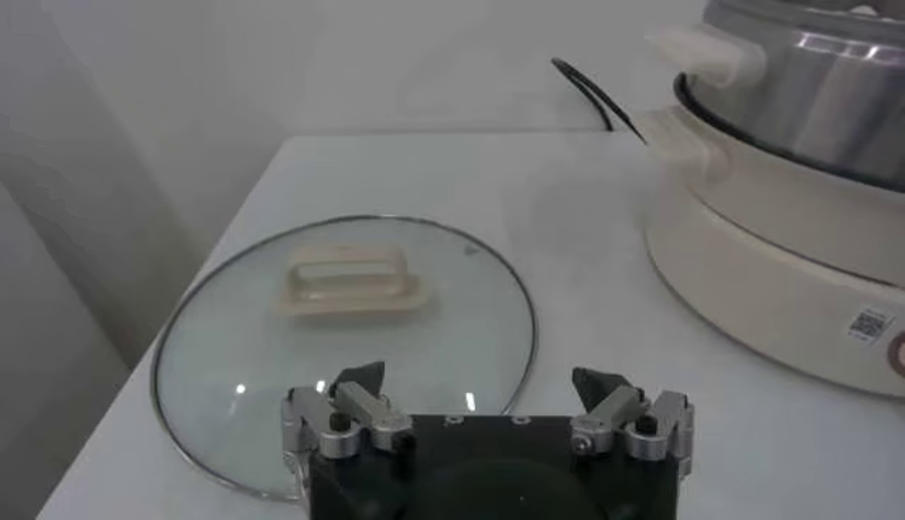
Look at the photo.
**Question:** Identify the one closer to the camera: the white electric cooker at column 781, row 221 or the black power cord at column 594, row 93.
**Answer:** white electric cooker

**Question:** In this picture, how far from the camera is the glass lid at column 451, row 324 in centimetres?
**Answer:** 36.0

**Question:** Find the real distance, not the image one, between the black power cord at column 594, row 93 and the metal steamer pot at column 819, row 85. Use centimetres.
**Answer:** 40.3

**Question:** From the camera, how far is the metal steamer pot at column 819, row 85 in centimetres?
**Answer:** 25.2

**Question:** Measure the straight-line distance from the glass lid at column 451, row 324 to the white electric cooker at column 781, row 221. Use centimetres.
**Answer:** 23.1

